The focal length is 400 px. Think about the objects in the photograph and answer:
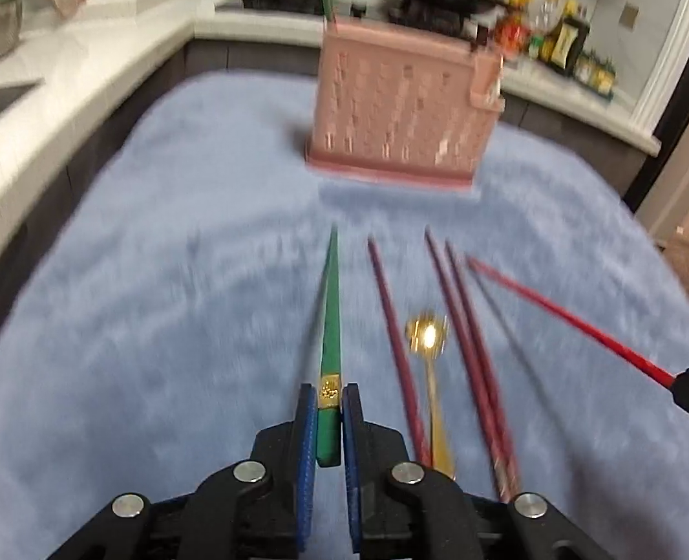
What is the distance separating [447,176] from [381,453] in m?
0.368

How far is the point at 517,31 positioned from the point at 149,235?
1313 millimetres

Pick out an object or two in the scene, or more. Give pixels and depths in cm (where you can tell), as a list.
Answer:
- gold spoon (428, 341): 25.4 cm
- pink utensil holder (396, 113): 34.5 cm
- green chopstick (329, 318)
- red chopstick (568, 318): 30.1 cm
- blue cloth (135, 324): 21.9 cm

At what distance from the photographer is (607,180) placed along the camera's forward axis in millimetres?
1016

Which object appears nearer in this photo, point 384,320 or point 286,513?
point 286,513

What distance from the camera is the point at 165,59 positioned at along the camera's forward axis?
555 millimetres

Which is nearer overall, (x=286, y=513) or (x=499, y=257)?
(x=286, y=513)

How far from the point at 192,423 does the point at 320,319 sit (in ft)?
0.346

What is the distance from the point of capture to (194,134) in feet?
1.303

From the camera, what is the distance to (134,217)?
290 millimetres

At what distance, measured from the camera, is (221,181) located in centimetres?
34.3

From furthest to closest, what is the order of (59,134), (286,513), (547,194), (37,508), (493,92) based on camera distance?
1. (547,194)
2. (493,92)
3. (59,134)
4. (37,508)
5. (286,513)

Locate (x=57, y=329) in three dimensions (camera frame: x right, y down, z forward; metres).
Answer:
(-0.182, 0.030, 0.204)

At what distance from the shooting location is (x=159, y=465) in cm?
17.2

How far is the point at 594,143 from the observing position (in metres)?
0.921

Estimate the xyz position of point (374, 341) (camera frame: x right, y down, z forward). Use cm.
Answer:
(1.9, 4.0, 25.4)

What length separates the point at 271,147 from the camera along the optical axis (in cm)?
40.1

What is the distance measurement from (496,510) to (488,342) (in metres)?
0.220
